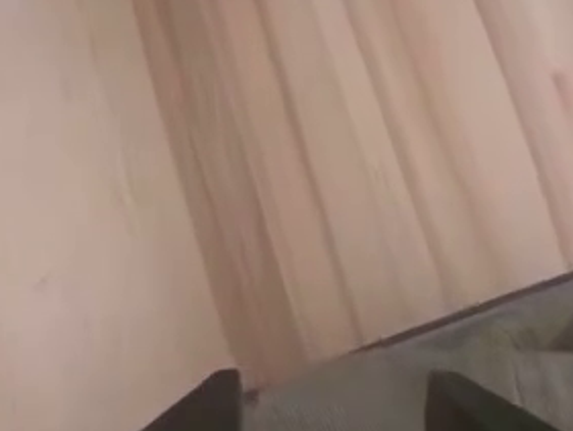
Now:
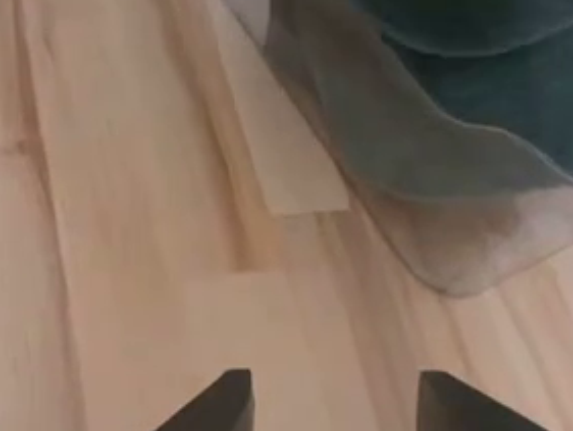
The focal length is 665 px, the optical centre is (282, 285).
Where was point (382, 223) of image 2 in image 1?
out of view
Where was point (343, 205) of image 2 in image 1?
out of view
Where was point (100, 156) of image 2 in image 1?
out of view
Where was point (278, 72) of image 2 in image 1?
out of view
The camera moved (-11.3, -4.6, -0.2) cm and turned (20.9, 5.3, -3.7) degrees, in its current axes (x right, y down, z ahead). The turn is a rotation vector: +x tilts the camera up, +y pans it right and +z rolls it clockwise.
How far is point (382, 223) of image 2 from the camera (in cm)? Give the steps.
In image 1: out of view, so can't triangulate
Estimated depth ≈ 31.7 cm
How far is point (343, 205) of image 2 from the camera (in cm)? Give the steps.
In image 1: out of view, so can't triangulate
Estimated depth ≈ 31.6 cm
